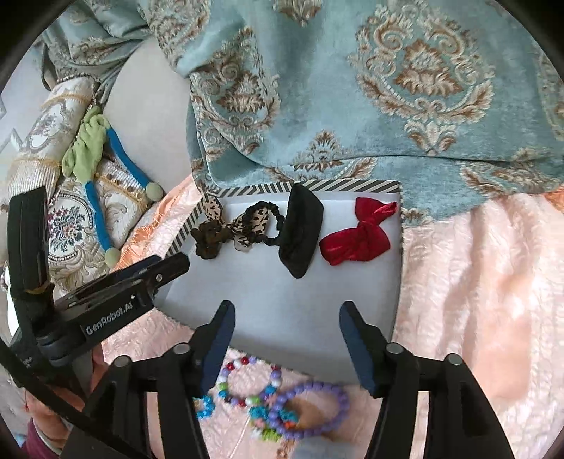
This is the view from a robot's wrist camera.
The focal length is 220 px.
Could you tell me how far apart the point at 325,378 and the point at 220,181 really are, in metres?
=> ~0.385 metres
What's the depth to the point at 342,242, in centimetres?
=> ~23.4 centimetres
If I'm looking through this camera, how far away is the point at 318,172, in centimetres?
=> ~31.3 centimetres
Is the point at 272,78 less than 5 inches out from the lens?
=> Nope
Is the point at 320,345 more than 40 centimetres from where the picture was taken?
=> Nope
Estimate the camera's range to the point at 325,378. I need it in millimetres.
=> ~173 millimetres
